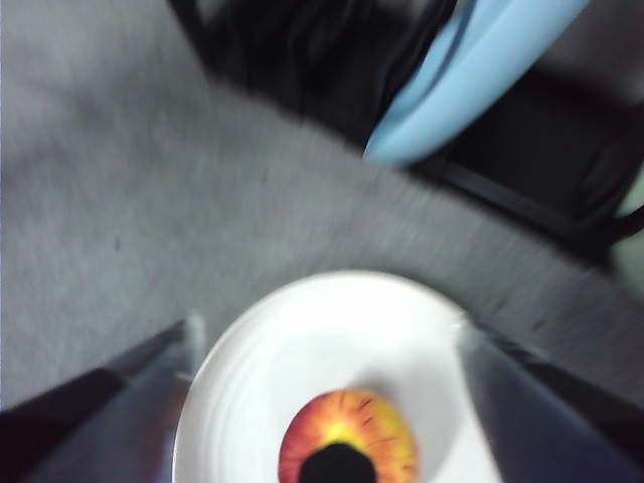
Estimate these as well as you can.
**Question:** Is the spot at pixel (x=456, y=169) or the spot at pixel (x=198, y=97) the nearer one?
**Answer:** The spot at pixel (x=456, y=169)

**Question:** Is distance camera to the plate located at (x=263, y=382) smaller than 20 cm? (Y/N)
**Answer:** N

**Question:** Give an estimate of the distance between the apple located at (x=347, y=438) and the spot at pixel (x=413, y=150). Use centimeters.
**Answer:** 14 cm

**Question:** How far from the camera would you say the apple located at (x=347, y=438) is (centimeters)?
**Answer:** 21 cm

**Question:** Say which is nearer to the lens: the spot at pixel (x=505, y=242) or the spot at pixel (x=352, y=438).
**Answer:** The spot at pixel (x=352, y=438)

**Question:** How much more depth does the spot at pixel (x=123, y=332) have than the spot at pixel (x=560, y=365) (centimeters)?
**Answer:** 5 cm

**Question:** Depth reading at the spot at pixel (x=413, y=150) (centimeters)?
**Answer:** 22 cm

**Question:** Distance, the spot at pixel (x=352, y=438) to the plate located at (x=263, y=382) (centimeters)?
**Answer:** 9 cm

